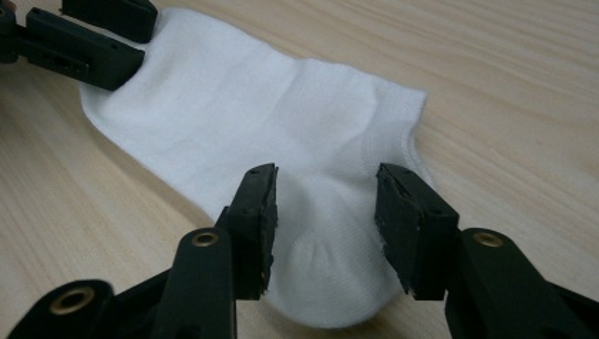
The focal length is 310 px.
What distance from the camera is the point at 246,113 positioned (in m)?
0.127

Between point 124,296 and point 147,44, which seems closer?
point 124,296

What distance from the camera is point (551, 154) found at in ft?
0.395

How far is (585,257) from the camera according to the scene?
102mm

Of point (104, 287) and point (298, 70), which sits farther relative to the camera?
point (298, 70)

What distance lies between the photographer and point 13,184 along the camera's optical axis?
0.140 meters

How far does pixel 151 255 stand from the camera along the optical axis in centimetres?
11.8

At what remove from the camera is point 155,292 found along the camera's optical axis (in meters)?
0.062

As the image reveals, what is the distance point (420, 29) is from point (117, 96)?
0.507 feet

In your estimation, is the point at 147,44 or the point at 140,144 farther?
the point at 147,44

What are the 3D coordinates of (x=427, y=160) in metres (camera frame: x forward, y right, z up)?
(0.125, 0.052, 0.004)

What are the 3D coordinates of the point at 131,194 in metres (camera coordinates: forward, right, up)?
(0.132, -0.072, -0.011)

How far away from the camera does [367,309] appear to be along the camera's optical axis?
0.086 metres

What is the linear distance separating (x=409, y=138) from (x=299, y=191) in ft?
0.128

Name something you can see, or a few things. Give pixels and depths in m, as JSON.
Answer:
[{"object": "sock", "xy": [269, 106], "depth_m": 0.127}]

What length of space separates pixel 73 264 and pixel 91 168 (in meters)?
0.043

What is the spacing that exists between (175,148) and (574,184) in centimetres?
15.2

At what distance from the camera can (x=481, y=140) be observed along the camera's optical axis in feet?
0.415
